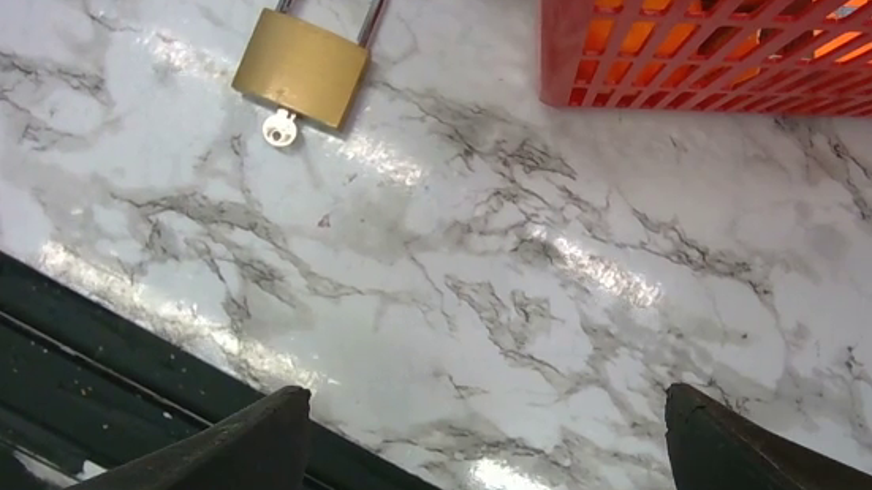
The along-axis distance from the fingertips to the brass padlock @ (304, 70) works out to 0.255 meters.
The along-axis distance from the fingertips to the red basket @ (845, 22) works out to 0.133 meters.
The left/right displacement of the red basket @ (845, 22) relative to the tool tip is 0.124 meters to the right.
